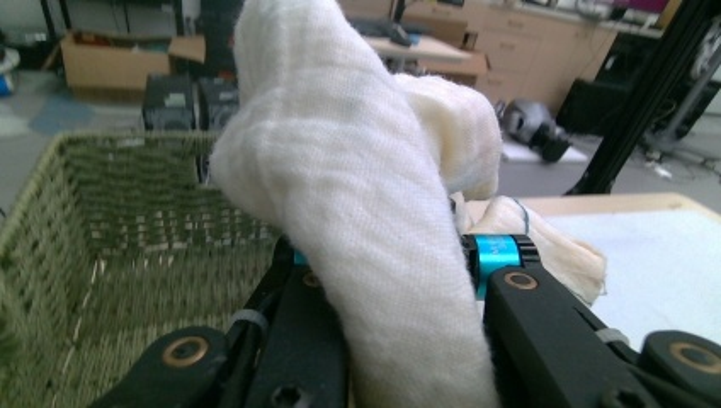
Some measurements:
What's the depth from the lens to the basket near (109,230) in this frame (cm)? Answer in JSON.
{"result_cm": 29.8}
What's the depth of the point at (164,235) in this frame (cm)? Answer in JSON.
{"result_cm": 31.7}
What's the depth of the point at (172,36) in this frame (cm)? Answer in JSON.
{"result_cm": 242.9}
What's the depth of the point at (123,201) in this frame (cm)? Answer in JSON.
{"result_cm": 28.9}
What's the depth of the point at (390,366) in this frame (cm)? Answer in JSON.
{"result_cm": 6.1}
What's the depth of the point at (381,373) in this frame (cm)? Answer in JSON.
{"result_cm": 6.1}
